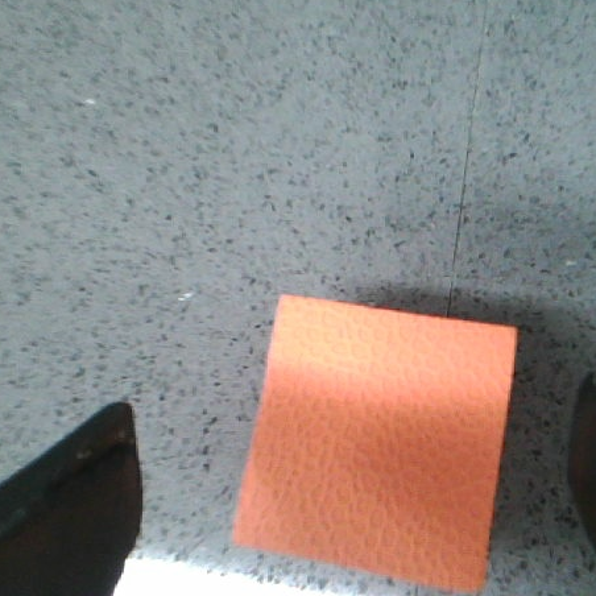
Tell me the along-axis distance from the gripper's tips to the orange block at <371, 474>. 28 mm
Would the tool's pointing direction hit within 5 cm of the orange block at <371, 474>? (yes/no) Yes
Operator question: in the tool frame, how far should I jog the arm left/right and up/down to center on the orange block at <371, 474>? Right by 4 mm, down by 29 mm
